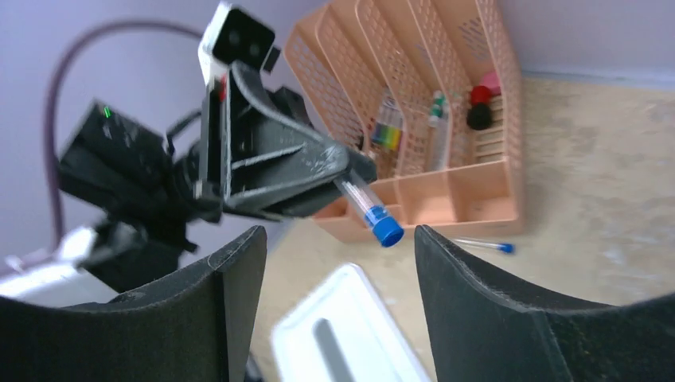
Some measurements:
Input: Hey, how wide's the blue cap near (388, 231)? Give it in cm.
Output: 1.2 centimeters
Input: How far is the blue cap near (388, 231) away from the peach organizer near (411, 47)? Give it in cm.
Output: 53.4 centimeters
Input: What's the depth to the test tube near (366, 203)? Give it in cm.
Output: 17.1 centimeters
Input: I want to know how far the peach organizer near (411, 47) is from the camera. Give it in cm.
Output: 60.5 centimeters
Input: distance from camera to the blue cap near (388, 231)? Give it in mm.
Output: 160 millimeters
